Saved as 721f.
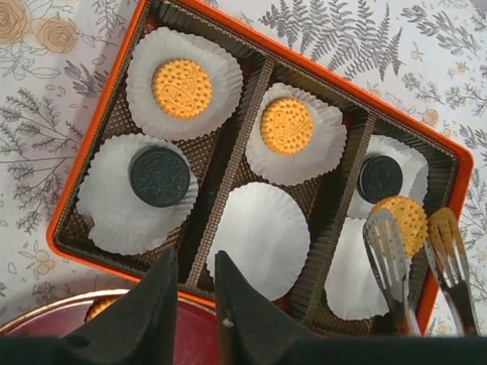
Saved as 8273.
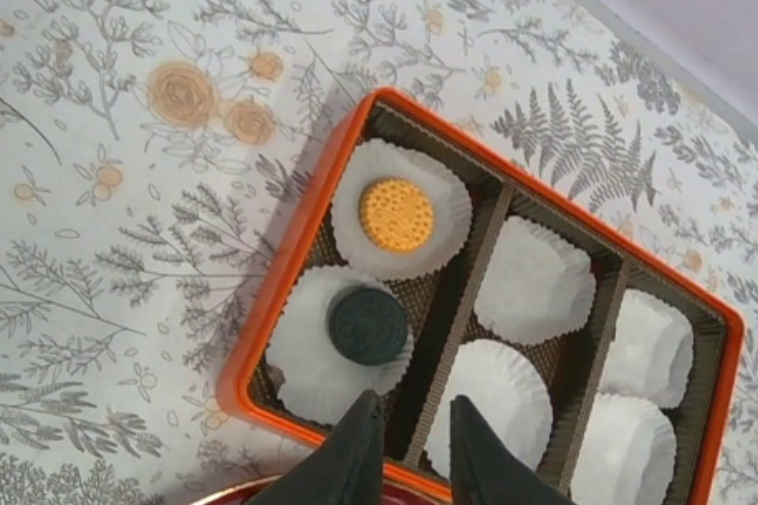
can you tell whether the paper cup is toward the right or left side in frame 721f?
left

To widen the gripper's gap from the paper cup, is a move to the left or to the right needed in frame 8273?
left

